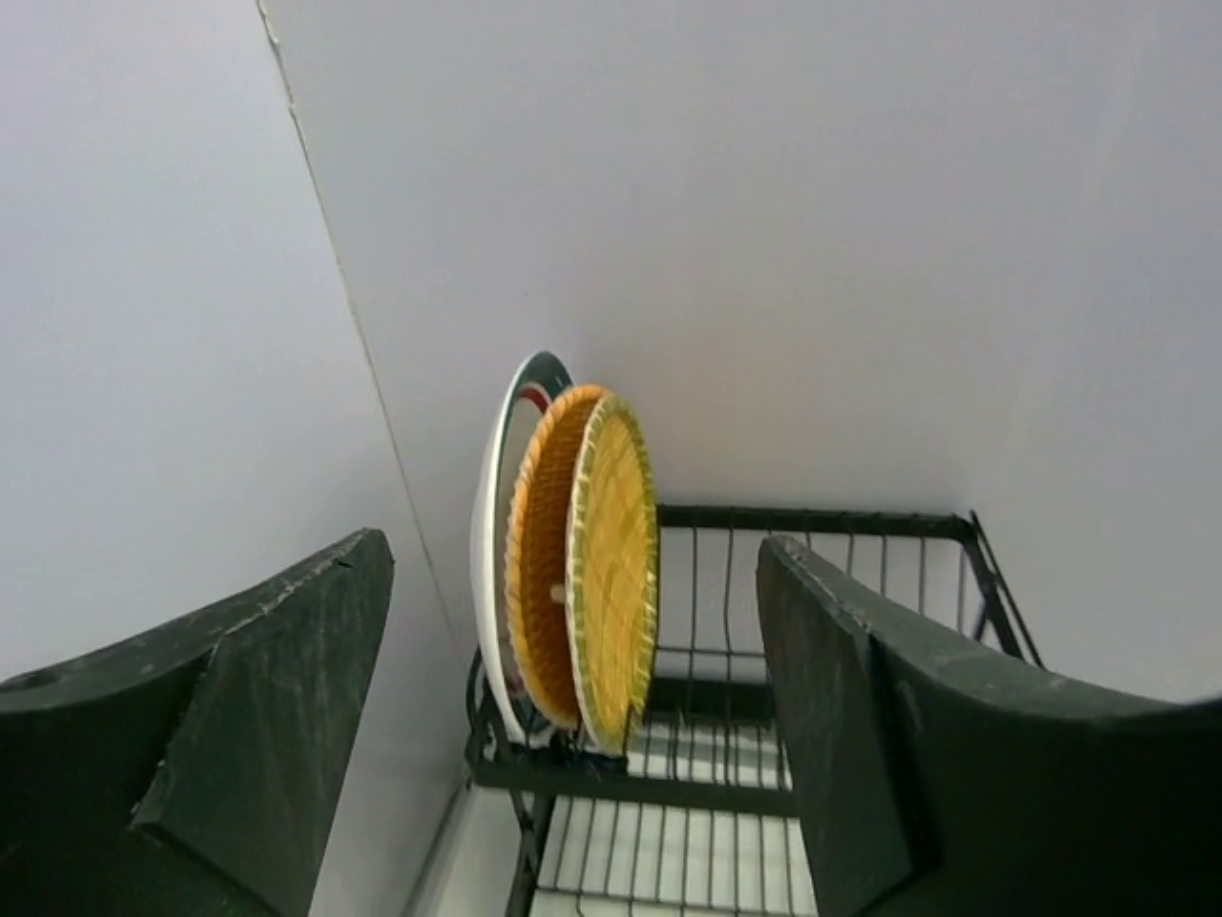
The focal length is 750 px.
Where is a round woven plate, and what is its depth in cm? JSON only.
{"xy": [613, 511], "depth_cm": 41.3}
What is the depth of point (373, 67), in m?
0.36
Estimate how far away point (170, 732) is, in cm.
7.5
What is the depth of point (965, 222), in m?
0.36
